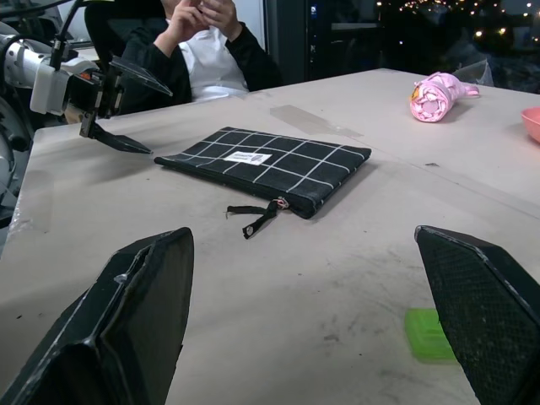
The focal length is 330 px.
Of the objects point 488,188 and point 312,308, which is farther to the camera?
point 488,188

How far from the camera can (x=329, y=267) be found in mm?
235

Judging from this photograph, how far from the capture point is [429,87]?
477 mm

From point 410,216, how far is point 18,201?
0.41 meters

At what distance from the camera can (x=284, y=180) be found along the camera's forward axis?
316mm

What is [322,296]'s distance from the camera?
8.36 inches

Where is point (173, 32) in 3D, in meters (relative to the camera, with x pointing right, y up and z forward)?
(-0.219, 0.397, 0.756)

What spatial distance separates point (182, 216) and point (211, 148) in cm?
13.2

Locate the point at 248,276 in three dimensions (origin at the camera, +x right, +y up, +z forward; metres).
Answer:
(-0.014, -0.051, 0.233)

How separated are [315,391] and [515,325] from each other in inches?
4.85

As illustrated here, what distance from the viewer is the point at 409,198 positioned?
0.30 metres

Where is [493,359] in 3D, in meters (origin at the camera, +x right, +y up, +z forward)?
(0.046, -0.032, 0.067)

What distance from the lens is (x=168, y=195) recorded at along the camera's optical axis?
345 mm

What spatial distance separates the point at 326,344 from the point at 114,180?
1.014 feet

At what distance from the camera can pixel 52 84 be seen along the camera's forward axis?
0.33 m

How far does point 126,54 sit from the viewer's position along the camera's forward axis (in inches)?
30.81

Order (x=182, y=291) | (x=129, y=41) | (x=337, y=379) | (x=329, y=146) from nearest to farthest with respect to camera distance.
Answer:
(x=182, y=291), (x=337, y=379), (x=329, y=146), (x=129, y=41)

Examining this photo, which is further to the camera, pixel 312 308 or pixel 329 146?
pixel 329 146

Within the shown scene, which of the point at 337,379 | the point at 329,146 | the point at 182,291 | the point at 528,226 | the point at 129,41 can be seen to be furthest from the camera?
the point at 129,41

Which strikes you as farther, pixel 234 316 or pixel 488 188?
pixel 488 188

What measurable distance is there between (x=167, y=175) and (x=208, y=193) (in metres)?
0.07

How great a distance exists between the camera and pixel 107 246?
27.7 centimetres

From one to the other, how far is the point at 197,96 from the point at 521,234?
90.7cm
